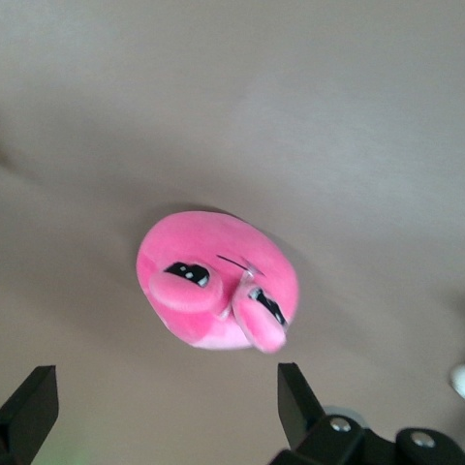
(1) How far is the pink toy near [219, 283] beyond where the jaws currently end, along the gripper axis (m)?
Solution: Roughly 0.163 m.
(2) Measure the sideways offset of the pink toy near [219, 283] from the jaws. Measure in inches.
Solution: 1.4 in to the right.
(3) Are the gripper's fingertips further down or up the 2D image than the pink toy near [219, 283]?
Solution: Down.
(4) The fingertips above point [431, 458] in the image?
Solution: Yes.
